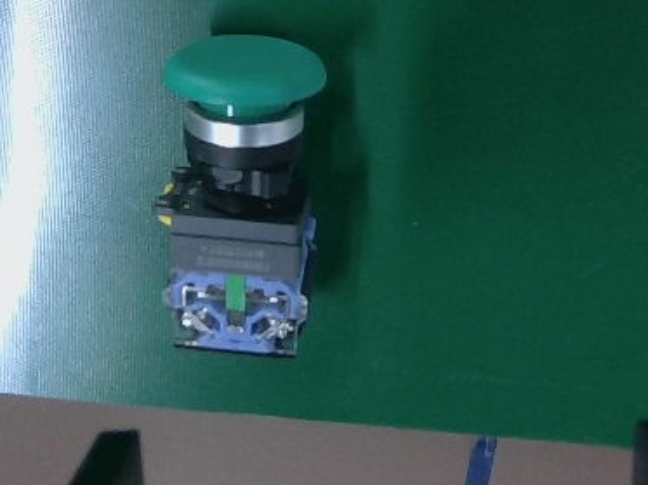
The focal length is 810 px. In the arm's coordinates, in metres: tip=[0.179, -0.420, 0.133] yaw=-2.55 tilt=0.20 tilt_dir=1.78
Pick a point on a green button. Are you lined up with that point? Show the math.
Green button: at (240, 75)
Going straight down, the gripper lands at: (383, 282)
Offset right in the picture ≈ -0.033 m
Offset up in the picture ≈ 0.066 m
Picture right, in the arm's axes = (cos(yaw), sin(yaw)) = (cos(-2.55), sin(-2.55)) = (-0.830, -0.558)
Picture up, in the arm's axes = (-sin(yaw), cos(yaw)) = (0.558, -0.830)
Move = offset right × picture right + offset up × picture up = -0.033 × (-0.830, -0.558) + 0.066 × (0.558, -0.830) = (0.064, -0.036) m
New position = tip + move = (0.179, -0.420) + (0.064, -0.036) = (0.243, -0.456) m
Distance to move = √(0.064² + (-0.036)²) = 0.073 m
Lined up (within 0.02 m)? 0.073 ≥ 0.02, so no
